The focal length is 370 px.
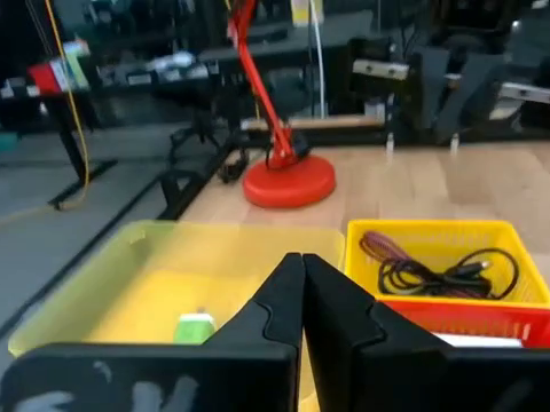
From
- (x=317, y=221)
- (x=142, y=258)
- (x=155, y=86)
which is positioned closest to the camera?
(x=142, y=258)

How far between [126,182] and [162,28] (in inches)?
56.27

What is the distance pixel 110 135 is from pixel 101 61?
1.888 m

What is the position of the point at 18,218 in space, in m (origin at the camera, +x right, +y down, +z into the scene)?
(-1.819, 0.085, 2.575)

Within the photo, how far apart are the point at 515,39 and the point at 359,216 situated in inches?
10.52

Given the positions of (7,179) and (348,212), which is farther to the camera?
(7,179)

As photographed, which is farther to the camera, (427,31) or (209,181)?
(209,181)

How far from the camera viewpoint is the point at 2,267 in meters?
2.056

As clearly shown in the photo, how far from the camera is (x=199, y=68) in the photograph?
2.020 meters

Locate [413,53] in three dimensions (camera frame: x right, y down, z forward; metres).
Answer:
(0.111, -0.123, 0.301)

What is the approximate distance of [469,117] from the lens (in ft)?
0.914

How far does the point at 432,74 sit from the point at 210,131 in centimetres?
299.7

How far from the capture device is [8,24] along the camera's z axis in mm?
3399

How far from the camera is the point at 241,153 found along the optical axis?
28.69 inches

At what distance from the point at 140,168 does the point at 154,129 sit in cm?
84.4

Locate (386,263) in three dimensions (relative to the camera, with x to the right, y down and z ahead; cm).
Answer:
(10.7, 5.6, 35.7)

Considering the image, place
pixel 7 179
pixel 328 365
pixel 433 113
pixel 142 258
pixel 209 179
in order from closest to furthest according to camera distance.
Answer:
1. pixel 328 365
2. pixel 433 113
3. pixel 142 258
4. pixel 209 179
5. pixel 7 179

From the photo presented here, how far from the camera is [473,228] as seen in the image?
0.364 meters

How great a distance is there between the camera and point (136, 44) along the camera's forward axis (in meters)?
3.304

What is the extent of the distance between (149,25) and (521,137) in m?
3.339

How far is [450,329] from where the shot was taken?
288mm

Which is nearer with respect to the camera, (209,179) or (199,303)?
(199,303)

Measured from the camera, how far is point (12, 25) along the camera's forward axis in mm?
3398
